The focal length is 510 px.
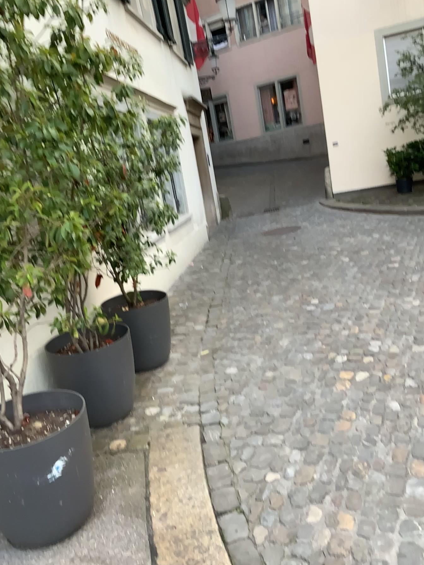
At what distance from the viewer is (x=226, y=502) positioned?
237 cm

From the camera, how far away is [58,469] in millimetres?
2164

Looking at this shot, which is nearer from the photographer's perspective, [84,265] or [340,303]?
[84,265]

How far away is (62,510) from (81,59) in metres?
1.99

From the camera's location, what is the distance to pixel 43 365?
328cm

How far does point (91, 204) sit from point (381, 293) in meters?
3.12

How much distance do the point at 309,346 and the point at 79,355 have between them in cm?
174

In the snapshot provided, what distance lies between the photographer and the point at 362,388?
10.2 feet

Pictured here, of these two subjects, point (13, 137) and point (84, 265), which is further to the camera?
point (84, 265)

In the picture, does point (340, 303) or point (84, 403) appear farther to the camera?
point (340, 303)

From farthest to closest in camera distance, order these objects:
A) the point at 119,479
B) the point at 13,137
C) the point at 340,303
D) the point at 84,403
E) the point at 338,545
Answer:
the point at 340,303, the point at 119,479, the point at 84,403, the point at 13,137, the point at 338,545

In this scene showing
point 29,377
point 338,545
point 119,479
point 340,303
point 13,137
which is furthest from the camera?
point 340,303

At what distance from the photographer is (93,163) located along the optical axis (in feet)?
7.62

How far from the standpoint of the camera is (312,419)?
2897mm

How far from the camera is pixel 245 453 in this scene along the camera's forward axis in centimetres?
270

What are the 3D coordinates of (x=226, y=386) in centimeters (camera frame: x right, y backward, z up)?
(10, -349, -71)

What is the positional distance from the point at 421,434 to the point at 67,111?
2326mm

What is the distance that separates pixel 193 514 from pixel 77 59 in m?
2.11

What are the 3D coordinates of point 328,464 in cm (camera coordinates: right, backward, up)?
(57, -249, -89)

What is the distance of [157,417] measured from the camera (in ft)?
10.6

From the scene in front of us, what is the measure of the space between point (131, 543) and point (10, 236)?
145cm

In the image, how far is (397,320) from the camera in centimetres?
405

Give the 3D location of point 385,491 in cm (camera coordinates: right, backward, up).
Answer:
(77, -226, -93)
